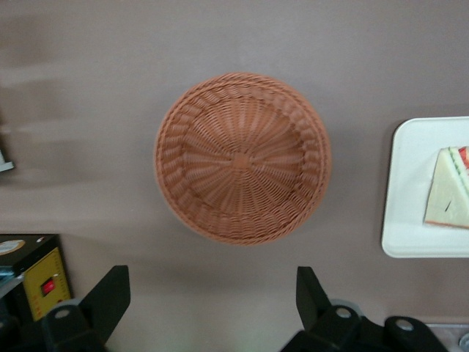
- distance the basket at (x=242, y=158) and the sandwich at (x=448, y=192)
Reply in plain English.
- 352 mm or so.
- The basket less wide than 200 mm?
- no
